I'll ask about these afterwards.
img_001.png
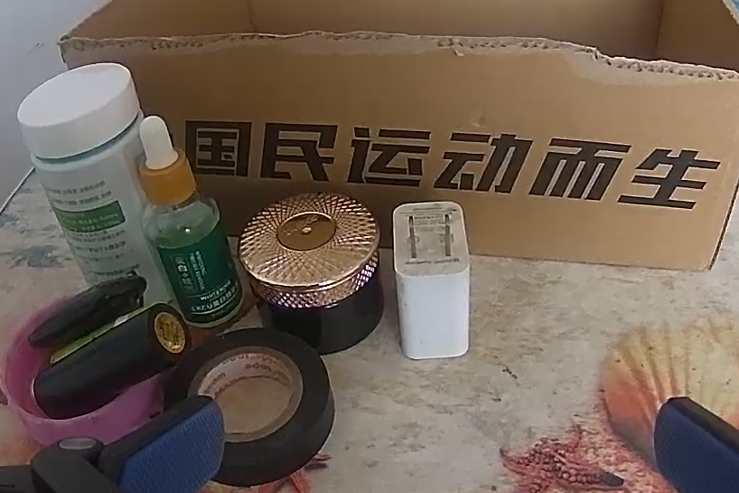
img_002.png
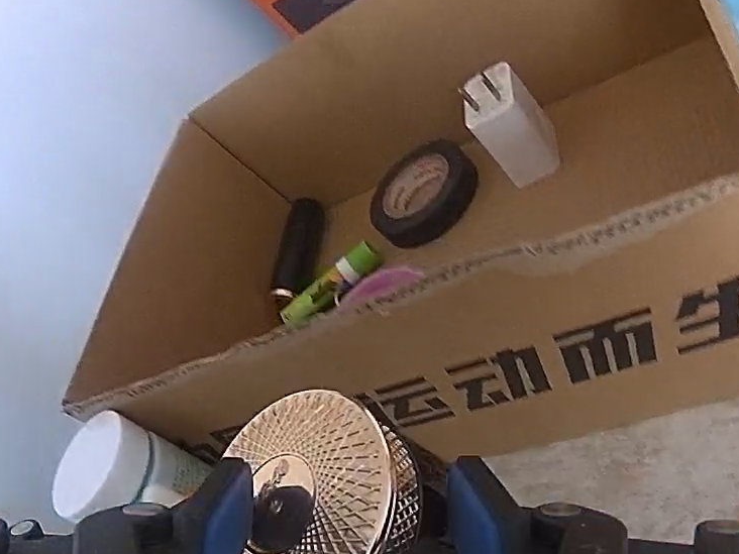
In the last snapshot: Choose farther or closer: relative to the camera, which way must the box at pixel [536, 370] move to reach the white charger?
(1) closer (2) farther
2
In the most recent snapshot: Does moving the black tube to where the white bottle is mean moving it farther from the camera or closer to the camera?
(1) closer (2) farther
1
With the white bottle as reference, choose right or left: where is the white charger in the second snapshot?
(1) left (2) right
2
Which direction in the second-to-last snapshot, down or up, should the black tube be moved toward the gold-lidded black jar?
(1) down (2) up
2
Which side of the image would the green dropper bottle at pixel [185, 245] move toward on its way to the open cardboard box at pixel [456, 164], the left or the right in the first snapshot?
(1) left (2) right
2
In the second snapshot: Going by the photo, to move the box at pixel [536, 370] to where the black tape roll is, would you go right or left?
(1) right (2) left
2
